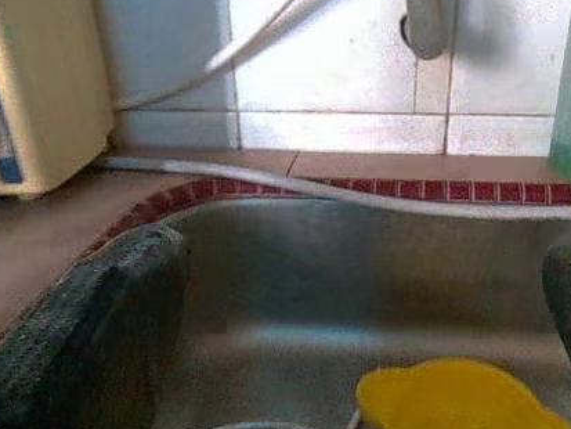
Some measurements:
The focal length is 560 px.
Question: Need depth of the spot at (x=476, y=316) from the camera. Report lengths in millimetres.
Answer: Roughly 444 millimetres

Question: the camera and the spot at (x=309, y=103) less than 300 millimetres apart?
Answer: No

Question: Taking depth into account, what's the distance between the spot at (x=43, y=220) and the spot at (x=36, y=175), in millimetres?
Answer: Roughly 34 millimetres

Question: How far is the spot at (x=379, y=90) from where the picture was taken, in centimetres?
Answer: Roughly 47.6 centimetres

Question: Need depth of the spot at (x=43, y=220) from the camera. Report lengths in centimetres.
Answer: Roughly 40.3 centimetres

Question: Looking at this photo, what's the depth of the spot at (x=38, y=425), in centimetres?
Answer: Roughly 5.7 centimetres

